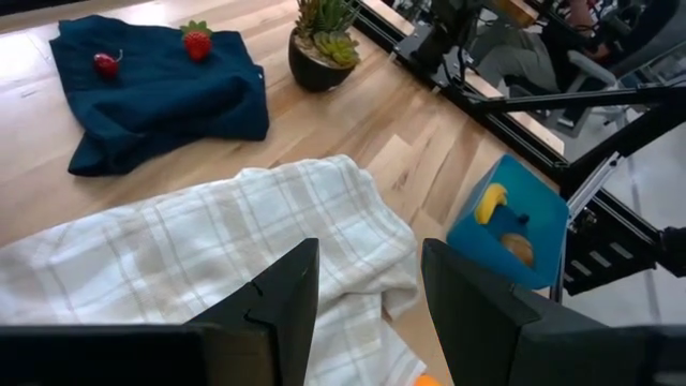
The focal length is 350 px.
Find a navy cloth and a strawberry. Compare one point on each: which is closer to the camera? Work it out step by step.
Navy cloth: pixel (175, 101), depth: about 35.9 cm
Strawberry: pixel (196, 31), depth: about 43.4 cm
Depths: 35.9 < 43.4
Answer: navy cloth
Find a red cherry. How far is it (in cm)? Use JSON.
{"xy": [105, 63], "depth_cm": 36.9}
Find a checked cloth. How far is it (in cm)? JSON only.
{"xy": [142, 263], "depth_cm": 27.0}
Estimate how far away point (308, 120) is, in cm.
48.4
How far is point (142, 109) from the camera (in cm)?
33.6
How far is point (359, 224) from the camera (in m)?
0.39
